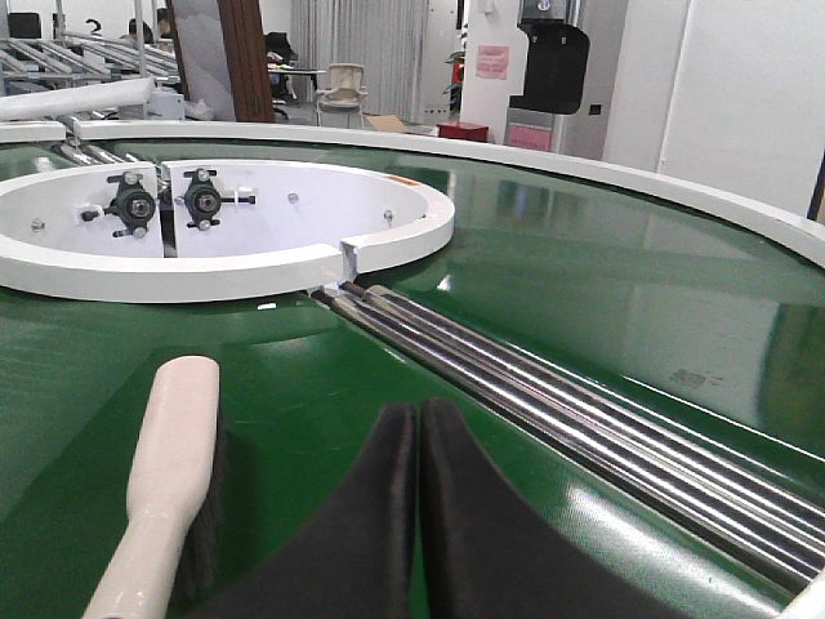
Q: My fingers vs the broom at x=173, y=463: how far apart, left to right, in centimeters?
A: Roughly 11.1 centimeters to the left for the broom at x=173, y=463.
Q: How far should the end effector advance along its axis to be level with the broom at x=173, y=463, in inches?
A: 6.0 inches more.
